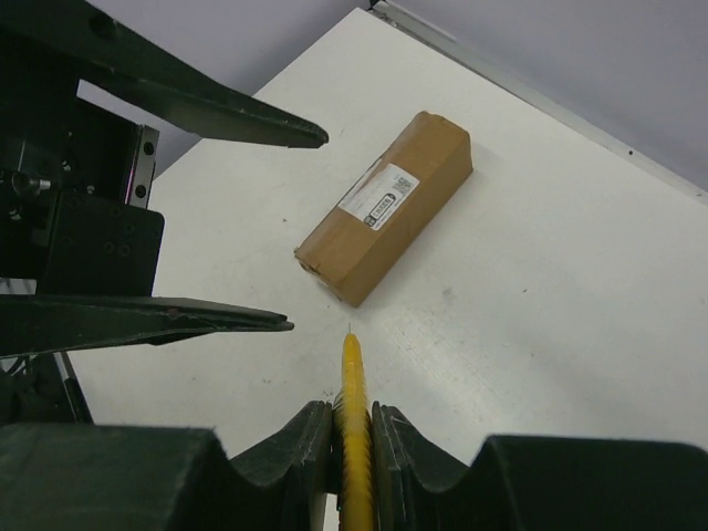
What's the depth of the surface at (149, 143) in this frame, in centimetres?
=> 19.5 cm
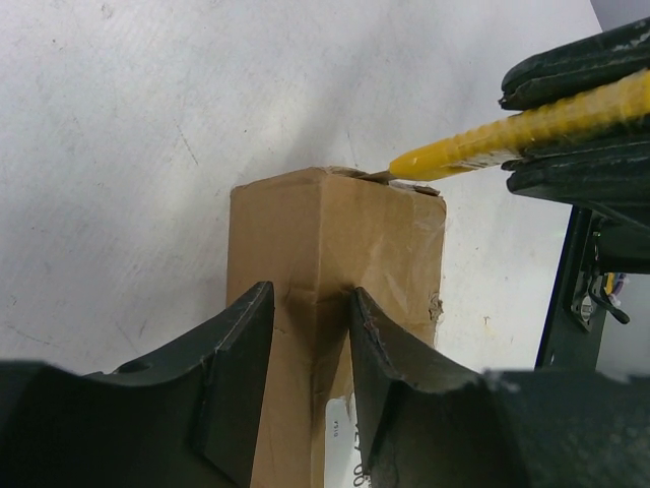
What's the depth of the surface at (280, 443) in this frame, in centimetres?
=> 14.8 cm
